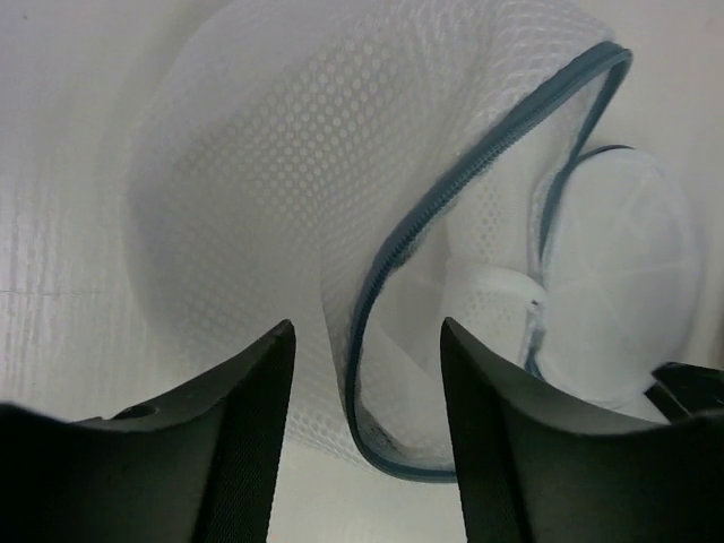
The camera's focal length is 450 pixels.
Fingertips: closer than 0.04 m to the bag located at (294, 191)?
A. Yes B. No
B
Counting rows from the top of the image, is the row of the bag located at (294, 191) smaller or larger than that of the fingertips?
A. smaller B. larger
A
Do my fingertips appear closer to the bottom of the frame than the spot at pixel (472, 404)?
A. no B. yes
A
